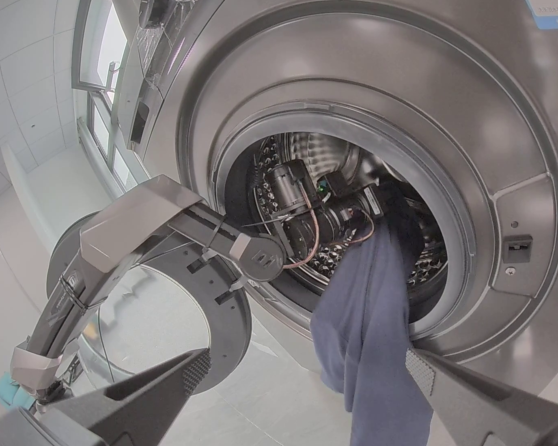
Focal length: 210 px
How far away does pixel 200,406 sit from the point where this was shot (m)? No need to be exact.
0.62 metres
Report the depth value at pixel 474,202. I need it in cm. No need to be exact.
11 centimetres
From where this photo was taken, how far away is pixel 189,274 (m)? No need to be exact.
0.35 metres
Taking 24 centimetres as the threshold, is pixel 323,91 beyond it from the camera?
no
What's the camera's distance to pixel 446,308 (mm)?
155 millimetres
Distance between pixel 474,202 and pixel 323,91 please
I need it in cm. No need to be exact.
13 centimetres
